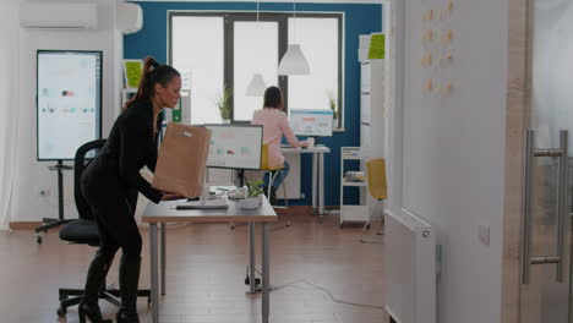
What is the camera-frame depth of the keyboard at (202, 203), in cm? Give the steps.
Edges: (176, 205), (228, 204)
True span across the view ≈ 30.1 cm
Apparent span = √((228 - 176)² + (205 - 204)²) = 52 px
Focal length ≈ 740 px
Depth = focal length × true span / apparent span = 740 × 30.1 / 52 = 428.3 cm
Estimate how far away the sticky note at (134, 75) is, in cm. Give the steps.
Edges: (133, 59), (133, 88)
True span across the view ≈ 31.5 cm
Apparent span = 88 - 59 = 29 px
Depth = focal length × true span / apparent span = 740 × 31.5 / 29 = 803.8 cm
